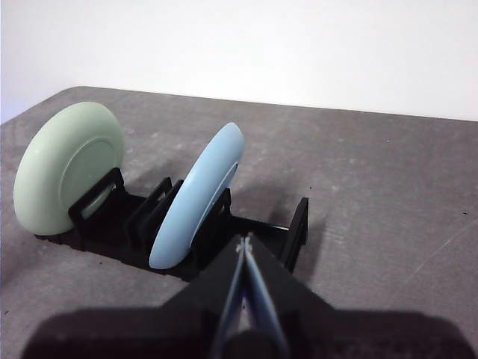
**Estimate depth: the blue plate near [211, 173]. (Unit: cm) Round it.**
It's 33 cm away.

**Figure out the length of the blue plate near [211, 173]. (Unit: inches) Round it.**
Around 7 in long.

